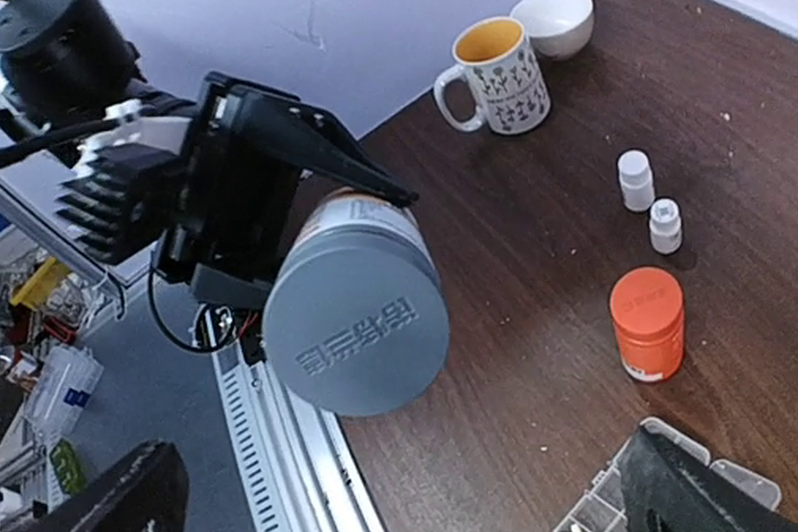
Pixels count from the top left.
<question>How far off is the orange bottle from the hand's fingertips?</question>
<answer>0.291 metres</answer>
